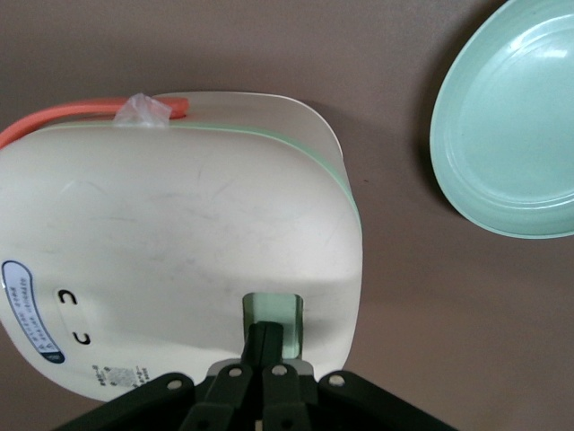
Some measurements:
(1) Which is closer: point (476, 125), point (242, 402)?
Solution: Point (242, 402).
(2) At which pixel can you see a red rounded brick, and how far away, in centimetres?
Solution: Not in this picture.
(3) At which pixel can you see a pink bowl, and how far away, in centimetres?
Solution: Not in view.
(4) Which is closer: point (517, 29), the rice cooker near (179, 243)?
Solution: The rice cooker near (179, 243).
